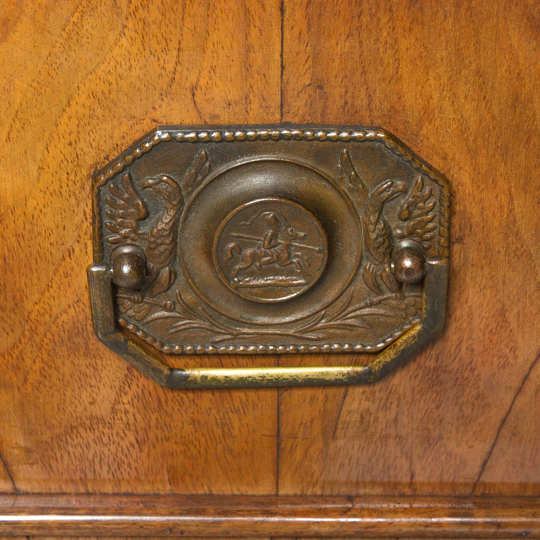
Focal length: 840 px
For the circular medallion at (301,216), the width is 1.8 inches.
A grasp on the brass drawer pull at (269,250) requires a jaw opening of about 3.5 inches.
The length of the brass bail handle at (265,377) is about 3.5 inches.
